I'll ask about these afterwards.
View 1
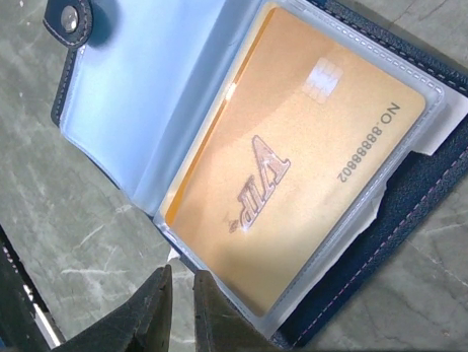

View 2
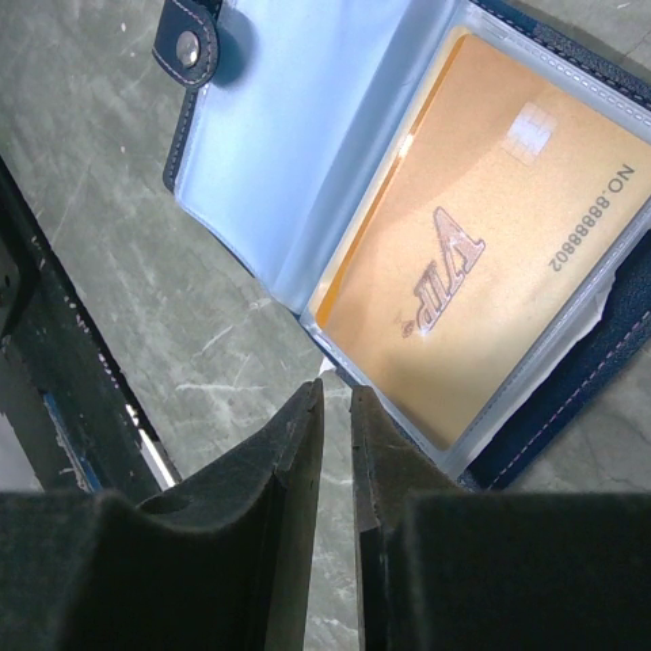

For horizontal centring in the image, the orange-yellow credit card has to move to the left.
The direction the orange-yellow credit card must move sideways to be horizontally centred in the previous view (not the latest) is left.
